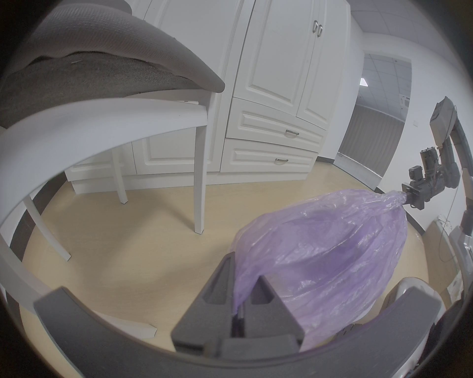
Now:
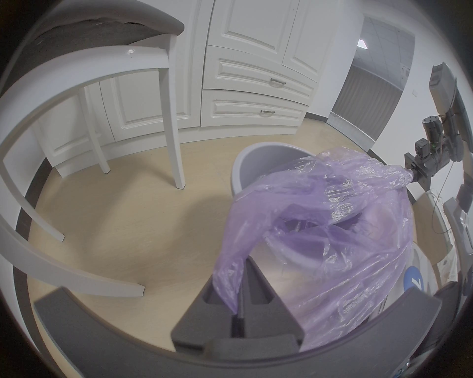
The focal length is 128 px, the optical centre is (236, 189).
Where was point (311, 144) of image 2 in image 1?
[320, 189]
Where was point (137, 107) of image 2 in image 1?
[163, 147]
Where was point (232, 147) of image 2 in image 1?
[248, 194]
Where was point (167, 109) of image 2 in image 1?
[200, 163]
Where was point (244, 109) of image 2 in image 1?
[260, 157]
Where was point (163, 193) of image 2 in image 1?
[181, 236]
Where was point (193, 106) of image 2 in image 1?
[215, 153]
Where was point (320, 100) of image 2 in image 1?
[328, 143]
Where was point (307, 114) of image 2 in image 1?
[316, 159]
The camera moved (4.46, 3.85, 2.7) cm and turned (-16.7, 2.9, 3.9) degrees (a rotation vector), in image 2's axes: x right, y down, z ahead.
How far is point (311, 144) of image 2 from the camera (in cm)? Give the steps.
Same point in image 1: (320, 189)
Lens distortion: too large to triangulate
Estimated depth ≈ 91.4 cm
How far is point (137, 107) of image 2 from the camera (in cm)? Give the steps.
Same point in image 1: (163, 147)
Lens distortion: too large to triangulate
Estimated depth ≈ 36.7 cm
